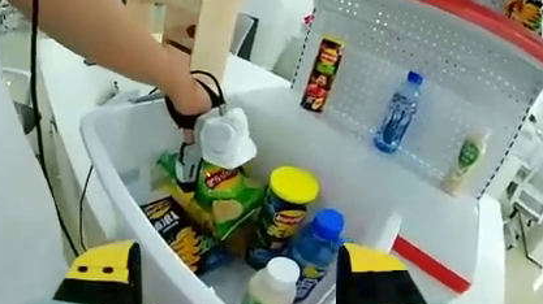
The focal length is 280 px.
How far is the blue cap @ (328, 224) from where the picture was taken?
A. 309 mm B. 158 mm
A. 309 mm
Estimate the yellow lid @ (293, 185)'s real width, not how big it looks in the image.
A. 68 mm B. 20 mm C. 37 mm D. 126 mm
A. 68 mm
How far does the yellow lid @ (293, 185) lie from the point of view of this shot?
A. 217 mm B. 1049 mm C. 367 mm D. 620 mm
C. 367 mm
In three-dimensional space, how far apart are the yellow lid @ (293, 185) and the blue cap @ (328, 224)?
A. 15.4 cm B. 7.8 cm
B. 7.8 cm
